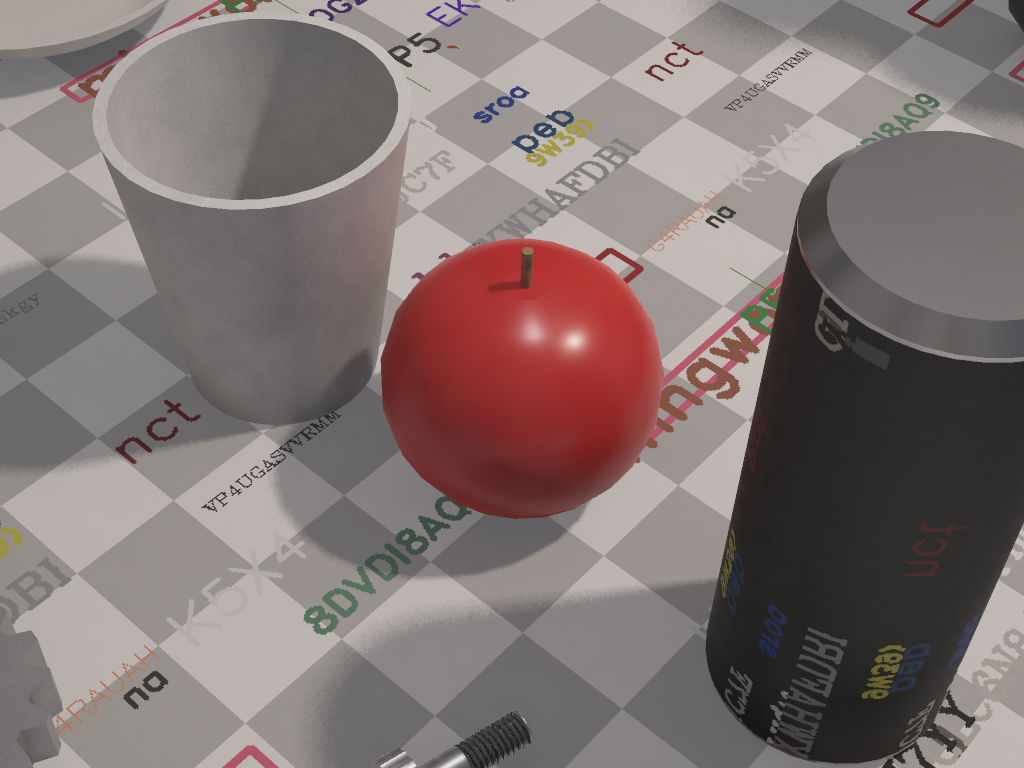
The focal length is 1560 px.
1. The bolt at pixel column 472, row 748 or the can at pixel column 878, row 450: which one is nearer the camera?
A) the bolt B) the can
B
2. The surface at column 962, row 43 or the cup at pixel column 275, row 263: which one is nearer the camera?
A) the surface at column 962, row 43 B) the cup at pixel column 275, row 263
B
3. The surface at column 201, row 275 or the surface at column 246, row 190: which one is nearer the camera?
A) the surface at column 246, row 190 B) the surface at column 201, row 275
B
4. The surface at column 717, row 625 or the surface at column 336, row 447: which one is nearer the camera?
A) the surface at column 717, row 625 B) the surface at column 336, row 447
A
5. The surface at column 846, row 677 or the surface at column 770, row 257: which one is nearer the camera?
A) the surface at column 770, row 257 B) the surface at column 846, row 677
B
